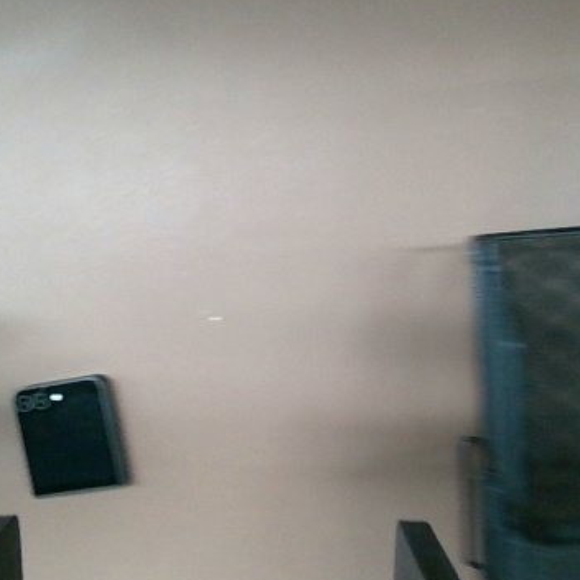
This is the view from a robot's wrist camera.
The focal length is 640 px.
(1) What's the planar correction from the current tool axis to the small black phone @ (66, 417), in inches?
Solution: You'd move 5.0 in to the left and 2.3 in down.
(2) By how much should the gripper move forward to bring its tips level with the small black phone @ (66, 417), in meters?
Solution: Approximately 0.304 m.
